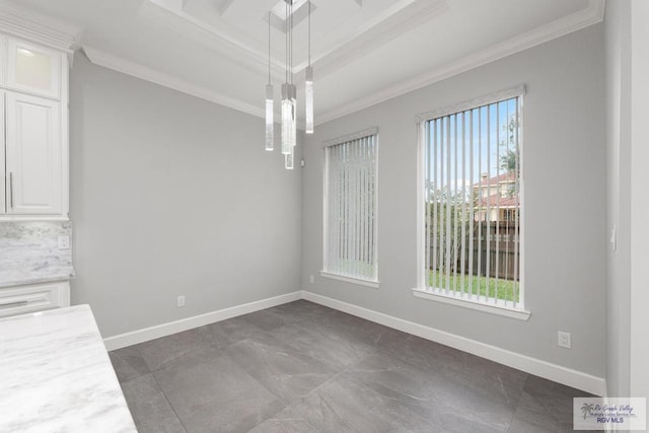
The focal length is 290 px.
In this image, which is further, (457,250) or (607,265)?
(457,250)

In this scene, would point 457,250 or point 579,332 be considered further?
point 457,250

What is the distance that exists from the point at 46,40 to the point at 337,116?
2957mm

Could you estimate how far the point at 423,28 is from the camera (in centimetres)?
236

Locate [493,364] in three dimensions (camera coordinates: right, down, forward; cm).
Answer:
(148, 130, 257)

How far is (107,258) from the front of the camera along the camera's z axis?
283cm

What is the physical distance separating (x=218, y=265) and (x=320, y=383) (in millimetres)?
1979

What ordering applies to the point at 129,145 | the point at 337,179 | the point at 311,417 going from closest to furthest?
1. the point at 311,417
2. the point at 129,145
3. the point at 337,179

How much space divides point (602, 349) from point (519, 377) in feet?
1.99

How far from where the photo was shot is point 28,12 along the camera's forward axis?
2.16 metres

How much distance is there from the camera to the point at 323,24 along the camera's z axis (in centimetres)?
248

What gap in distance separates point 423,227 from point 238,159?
2439 mm

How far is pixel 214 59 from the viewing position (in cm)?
285

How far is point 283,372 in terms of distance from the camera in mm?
2469

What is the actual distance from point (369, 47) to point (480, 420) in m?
2.99

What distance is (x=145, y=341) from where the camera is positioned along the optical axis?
3.03m

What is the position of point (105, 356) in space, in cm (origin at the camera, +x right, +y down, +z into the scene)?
(-68, 44, 92)

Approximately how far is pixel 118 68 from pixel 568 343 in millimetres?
4620

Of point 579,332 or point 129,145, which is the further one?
point 129,145

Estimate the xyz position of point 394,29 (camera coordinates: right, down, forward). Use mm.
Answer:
(582, -1542, 2424)

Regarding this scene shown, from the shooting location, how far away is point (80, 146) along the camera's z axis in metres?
2.68

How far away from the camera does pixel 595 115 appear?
2148 millimetres

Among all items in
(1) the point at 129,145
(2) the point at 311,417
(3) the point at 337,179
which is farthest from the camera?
(3) the point at 337,179
